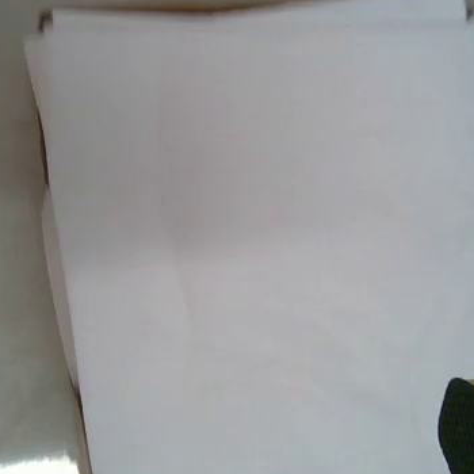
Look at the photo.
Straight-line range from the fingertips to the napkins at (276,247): 12.4 cm.
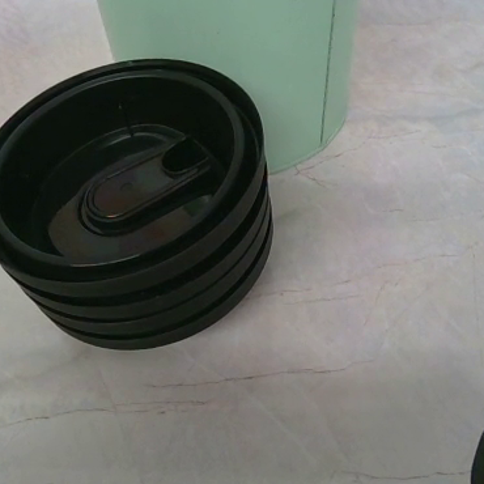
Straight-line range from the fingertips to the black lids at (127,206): 9.2 cm.
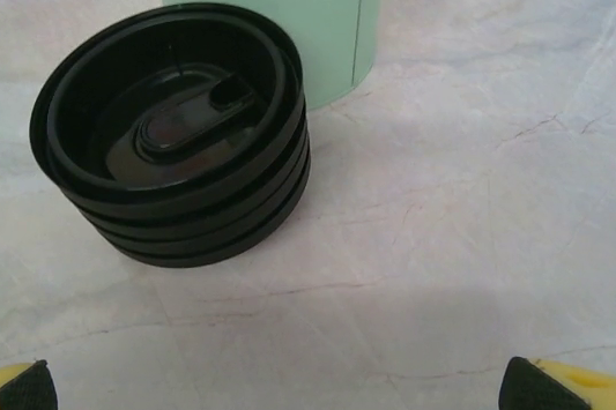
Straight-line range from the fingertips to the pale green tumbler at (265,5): 14.3 cm.
